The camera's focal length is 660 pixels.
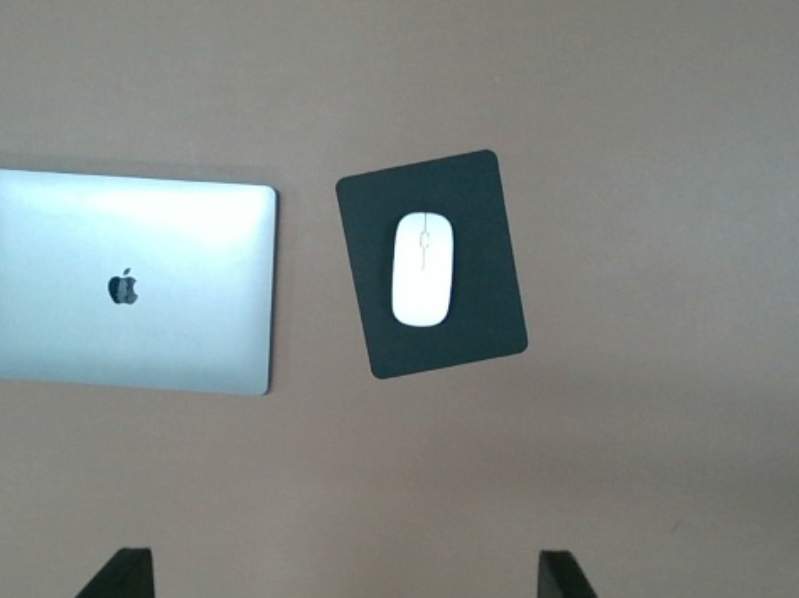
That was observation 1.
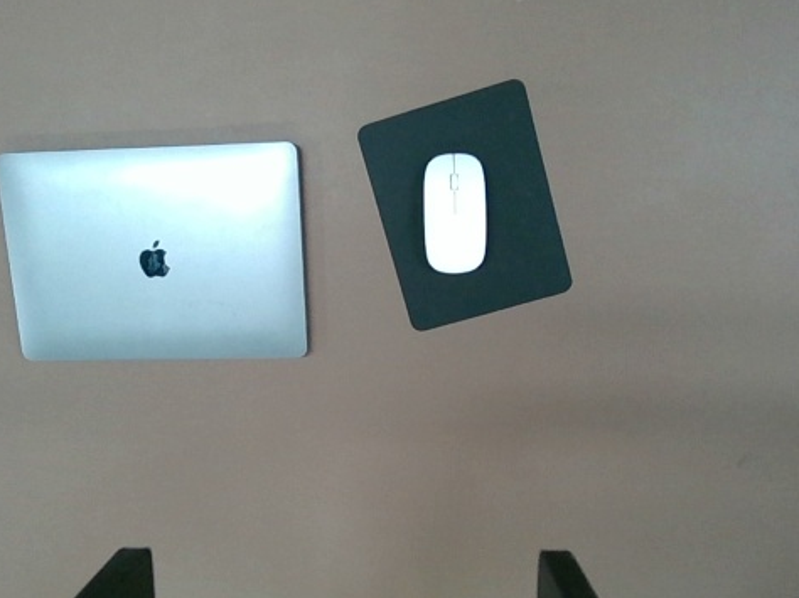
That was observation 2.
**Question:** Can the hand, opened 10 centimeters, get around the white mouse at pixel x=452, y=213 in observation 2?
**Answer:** Yes

